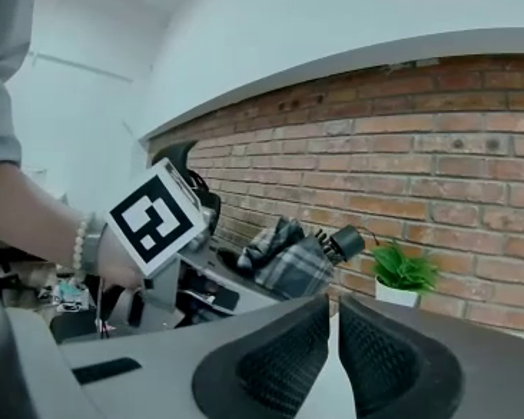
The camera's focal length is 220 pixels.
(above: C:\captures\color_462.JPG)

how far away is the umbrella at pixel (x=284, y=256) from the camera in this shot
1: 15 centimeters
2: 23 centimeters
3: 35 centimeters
2
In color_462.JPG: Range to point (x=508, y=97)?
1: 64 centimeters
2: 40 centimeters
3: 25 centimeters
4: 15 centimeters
3
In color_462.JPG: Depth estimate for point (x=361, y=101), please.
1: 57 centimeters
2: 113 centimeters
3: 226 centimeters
1
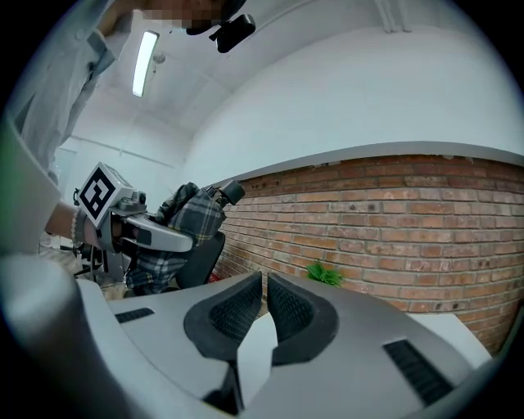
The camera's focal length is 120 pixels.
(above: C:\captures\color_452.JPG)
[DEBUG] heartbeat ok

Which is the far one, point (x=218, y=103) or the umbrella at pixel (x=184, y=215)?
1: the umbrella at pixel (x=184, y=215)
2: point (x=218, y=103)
2
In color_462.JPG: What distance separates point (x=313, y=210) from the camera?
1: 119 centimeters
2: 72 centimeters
2
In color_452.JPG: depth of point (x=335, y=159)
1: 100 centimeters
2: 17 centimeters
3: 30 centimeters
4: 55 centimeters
4
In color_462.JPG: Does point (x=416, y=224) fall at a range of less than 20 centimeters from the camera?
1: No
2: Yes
1
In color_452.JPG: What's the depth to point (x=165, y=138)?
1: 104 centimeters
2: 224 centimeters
2
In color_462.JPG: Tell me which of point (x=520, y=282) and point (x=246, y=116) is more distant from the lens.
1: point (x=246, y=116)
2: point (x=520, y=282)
1
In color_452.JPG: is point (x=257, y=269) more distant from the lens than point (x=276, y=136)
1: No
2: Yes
2
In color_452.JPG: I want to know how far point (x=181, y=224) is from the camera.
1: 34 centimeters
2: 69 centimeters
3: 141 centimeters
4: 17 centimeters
4
